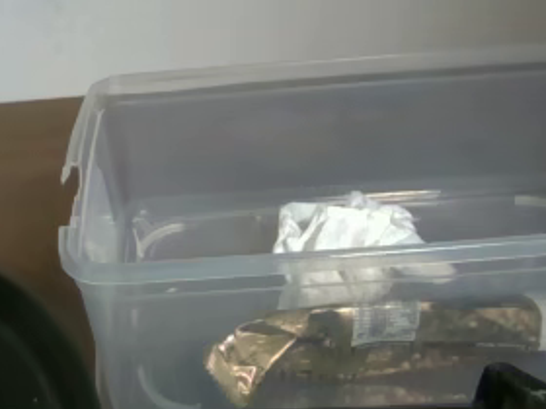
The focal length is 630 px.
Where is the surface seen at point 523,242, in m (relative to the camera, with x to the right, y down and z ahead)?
(0.086, 0.013, 0.240)

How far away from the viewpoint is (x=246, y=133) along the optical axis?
400mm

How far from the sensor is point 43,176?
0.474 metres

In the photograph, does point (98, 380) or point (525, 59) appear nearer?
point (98, 380)

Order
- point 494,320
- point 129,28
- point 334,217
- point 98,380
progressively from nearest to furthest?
point 494,320, point 98,380, point 334,217, point 129,28

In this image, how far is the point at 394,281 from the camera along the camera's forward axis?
0.237 meters

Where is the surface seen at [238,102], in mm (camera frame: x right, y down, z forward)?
(-21, -62, 382)

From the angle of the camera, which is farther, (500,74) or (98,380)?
(500,74)

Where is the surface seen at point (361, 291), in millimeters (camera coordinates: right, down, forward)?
(31, 31, 239)

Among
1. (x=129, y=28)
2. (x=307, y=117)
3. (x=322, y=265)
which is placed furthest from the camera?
(x=129, y=28)

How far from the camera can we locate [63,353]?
29.8cm

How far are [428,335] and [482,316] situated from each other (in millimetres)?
21

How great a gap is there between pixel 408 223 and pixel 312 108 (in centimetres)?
9.0

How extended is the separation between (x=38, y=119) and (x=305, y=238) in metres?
0.338

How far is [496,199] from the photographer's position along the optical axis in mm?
446

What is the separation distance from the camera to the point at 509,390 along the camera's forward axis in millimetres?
94

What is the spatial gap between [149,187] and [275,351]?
0.191 meters

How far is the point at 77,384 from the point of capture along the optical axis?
0.934ft

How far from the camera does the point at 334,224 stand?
0.339 meters

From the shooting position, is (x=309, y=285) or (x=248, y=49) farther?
(x=248, y=49)

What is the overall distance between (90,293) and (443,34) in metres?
0.513

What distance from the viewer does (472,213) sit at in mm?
433

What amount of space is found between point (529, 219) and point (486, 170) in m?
0.041
